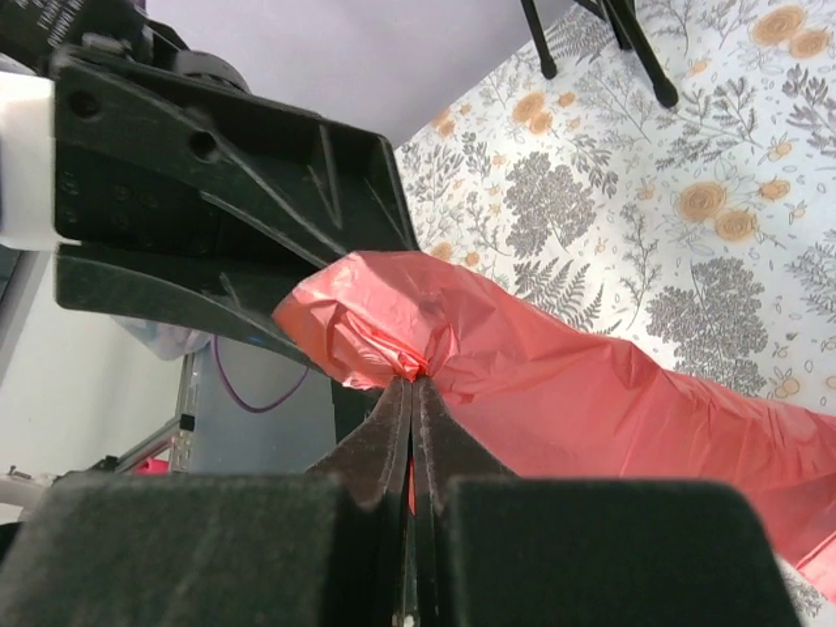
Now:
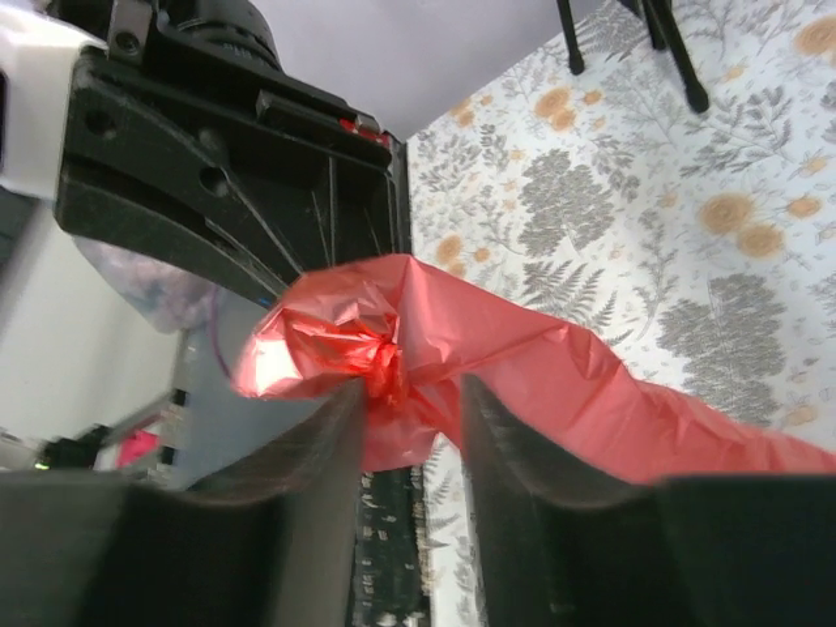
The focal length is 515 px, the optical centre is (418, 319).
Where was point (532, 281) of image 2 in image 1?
[522, 281]
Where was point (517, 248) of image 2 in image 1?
[506, 250]
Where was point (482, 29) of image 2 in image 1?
[456, 41]
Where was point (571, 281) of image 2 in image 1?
[560, 278]
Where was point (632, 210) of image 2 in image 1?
[613, 205]
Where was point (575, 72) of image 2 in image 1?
[548, 76]
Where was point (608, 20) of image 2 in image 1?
[575, 24]
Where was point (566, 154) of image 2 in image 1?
[546, 156]
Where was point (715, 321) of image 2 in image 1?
[700, 305]
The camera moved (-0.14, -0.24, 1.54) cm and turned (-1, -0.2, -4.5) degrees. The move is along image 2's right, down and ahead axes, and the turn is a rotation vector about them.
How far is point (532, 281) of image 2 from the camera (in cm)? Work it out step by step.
Match in image 1: (522, 281)
Lens distortion: small
Without the rotation = (522, 281) rotated by (1, 0.2, 4.5) degrees = (527, 280)
Disparity in x = 527 - 532 = -5 px, too small to triangulate
Depth ≈ 53.5 cm
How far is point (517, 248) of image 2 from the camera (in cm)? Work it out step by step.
Match in image 1: (506, 250)
Lens distortion: small
Without the rotation = (506, 250) rotated by (1, 0.2, 4.5) degrees = (514, 248)
Disparity in x = 514 - 517 = -3 px, too small to triangulate
Depth ≈ 56.7 cm
